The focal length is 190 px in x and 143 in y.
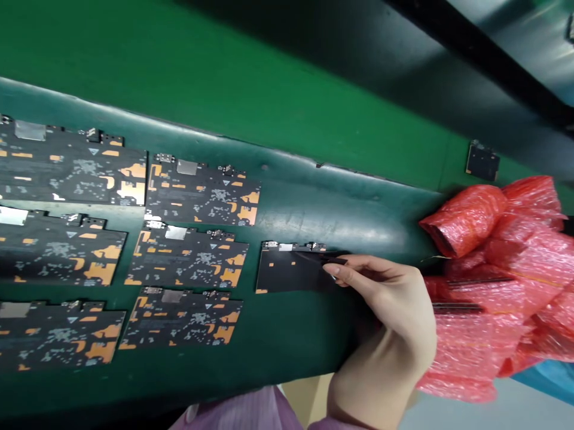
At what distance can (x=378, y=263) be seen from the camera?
0.661ft

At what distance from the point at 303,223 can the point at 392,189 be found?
13.7cm

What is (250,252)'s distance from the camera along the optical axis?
0.628 feet

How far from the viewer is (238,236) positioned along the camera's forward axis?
0.185 meters

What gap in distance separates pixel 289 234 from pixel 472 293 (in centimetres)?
22.9

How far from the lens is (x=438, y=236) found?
283 mm

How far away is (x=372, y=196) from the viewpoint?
247 mm

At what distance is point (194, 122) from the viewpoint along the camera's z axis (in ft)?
0.581

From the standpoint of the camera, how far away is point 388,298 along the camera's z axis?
0.582ft

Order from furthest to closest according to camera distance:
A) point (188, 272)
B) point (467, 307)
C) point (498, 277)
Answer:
point (498, 277)
point (467, 307)
point (188, 272)

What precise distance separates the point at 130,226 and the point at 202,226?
2.15 inches

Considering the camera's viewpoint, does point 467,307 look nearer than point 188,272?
No

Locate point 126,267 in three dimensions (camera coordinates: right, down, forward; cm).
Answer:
(-13.2, 5.7, 14.7)

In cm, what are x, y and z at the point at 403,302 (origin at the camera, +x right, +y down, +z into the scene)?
(10.4, 10.5, 17.6)

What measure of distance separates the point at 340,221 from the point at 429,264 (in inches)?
7.58

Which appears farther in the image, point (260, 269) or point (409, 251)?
point (409, 251)

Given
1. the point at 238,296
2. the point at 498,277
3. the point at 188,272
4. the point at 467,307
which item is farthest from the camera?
the point at 498,277

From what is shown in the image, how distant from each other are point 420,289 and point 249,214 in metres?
0.187

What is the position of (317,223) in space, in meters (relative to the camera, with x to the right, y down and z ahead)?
(0.034, 0.012, 0.220)

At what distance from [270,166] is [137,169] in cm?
11.1

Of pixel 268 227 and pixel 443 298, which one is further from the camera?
pixel 443 298

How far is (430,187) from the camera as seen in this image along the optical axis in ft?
0.988

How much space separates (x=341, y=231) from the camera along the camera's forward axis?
0.234 metres
